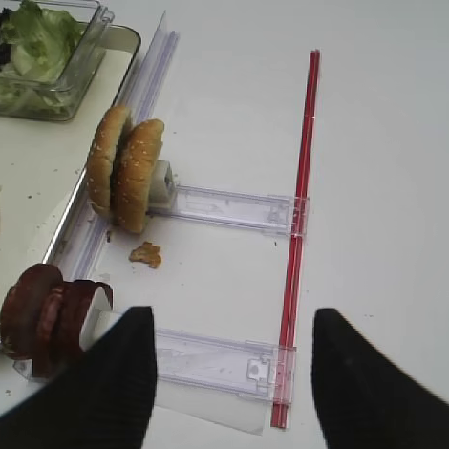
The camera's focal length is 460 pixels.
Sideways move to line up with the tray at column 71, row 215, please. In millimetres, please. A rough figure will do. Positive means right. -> -133
